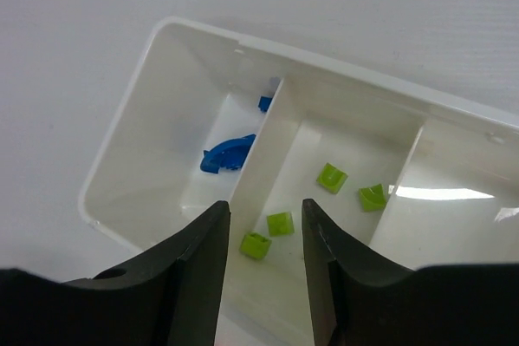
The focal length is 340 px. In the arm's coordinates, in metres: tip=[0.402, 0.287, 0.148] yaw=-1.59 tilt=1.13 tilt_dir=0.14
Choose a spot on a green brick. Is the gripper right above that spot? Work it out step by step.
Green brick: at (280, 223)
Going straight down, the gripper lands at: (322, 222)
Error right in the image ~ -0.028 m
Error up in the image ~ -0.001 m
Image right, in the arm's axes = (cos(yaw), sin(yaw)) = (cos(-1.59), sin(-1.59)) = (-0.019, -1.000)
Image up, in the arm's axes = (-sin(yaw), cos(yaw)) = (1.000, -0.019)
Move = error right * image right + error up * image up = -0.028 * (-0.019, -1.000) + (-0.001) * (1.000, -0.019) = (0.000, 0.028) m
New position = tip + move = (0.402, 0.287) + (0.000, 0.028) = (0.402, 0.315) m
Distance to move = sqrt(0.000**2 + 0.028**2) = 0.028 m
Lined up (within 0.02 m)? 0.028 >= 0.02, so no
